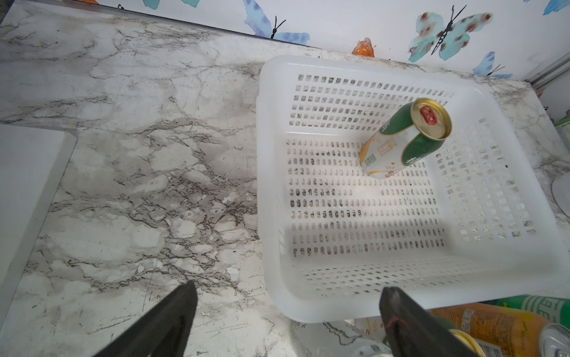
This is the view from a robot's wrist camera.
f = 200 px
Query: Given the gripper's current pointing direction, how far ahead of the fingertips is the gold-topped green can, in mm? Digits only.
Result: 164
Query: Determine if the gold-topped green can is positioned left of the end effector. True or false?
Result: false
